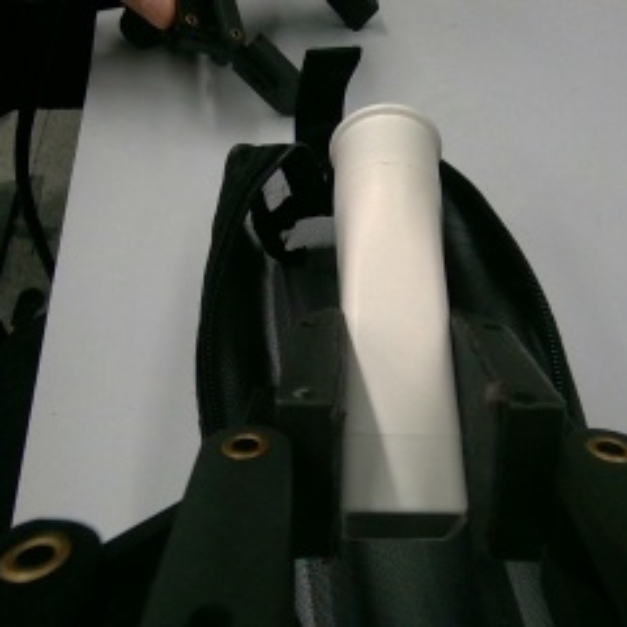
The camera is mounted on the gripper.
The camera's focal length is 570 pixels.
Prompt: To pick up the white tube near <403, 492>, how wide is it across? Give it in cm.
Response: About 2 centimetres

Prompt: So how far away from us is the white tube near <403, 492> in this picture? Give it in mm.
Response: About 86 millimetres

